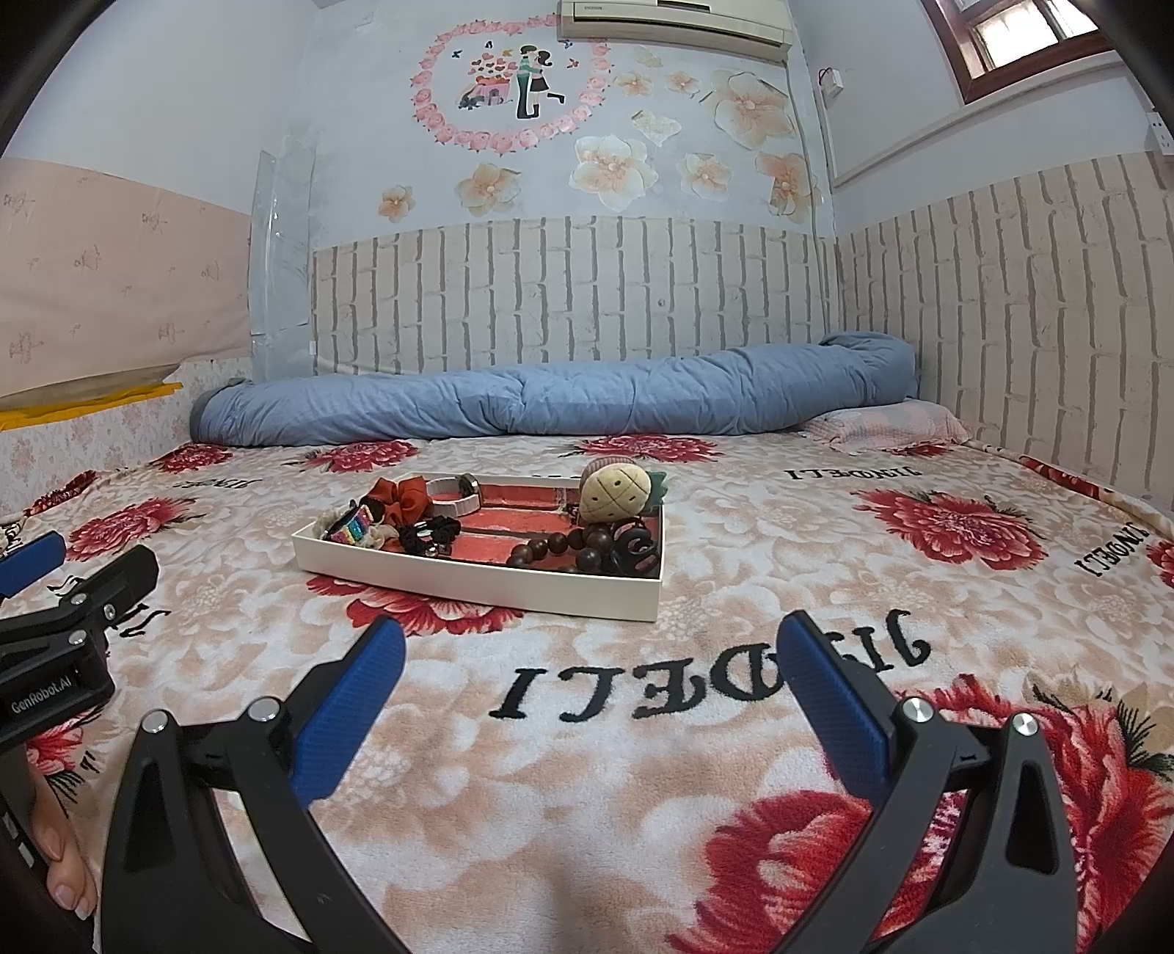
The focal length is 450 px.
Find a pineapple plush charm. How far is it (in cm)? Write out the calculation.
Pixel: (617, 494)
Edge pixels: (621, 457), (621, 519)
Apparent size = 519 - 457 = 62 px
True size ≈ 5.0 cm
Distance = focal length · true size / apparent size = 450 · 5.0 / 62 = 36.3 cm
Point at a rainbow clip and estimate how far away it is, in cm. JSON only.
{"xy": [353, 527], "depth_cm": 37.8}
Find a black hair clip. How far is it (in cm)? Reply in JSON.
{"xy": [635, 547], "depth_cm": 36.1}
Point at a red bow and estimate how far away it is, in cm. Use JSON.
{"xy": [404, 497], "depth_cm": 44.8}
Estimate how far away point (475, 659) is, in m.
0.266
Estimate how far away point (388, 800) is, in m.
0.148
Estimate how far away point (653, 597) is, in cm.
30.5
